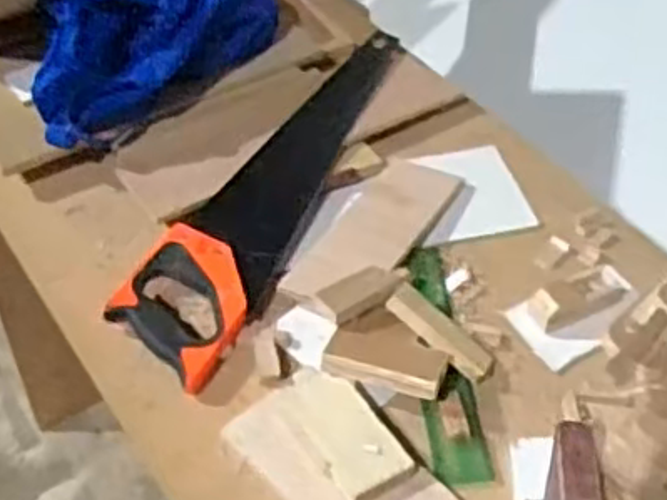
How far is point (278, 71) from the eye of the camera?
42.26 inches

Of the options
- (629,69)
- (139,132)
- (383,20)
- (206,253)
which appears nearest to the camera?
(206,253)

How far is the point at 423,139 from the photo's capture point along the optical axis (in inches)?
40.85

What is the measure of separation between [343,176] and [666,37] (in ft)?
2.044

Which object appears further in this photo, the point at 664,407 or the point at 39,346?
the point at 39,346

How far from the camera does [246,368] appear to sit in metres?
0.833

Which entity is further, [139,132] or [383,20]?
[383,20]

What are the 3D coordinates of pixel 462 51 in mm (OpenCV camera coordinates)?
(209, -324, 1556)

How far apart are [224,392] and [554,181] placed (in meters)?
0.437

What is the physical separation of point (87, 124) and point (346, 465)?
1.453 feet

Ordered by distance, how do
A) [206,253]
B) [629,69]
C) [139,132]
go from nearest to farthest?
[206,253] < [139,132] < [629,69]

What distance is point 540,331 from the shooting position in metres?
0.873

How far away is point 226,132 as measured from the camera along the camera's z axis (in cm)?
100.2

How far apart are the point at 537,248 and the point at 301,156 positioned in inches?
10.21

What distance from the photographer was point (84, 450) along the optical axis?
67.42 inches

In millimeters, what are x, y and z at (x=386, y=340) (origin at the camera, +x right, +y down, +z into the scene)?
(46, 78, 824)

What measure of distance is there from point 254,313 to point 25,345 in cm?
90.1

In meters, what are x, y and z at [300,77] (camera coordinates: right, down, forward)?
(-0.038, -0.195, 1.076)

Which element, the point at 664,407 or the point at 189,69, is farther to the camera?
the point at 189,69

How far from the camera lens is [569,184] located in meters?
1.023

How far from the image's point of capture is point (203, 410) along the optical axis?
80.3 centimetres

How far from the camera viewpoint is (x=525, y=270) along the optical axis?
93.7 centimetres

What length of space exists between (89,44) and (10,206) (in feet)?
0.602
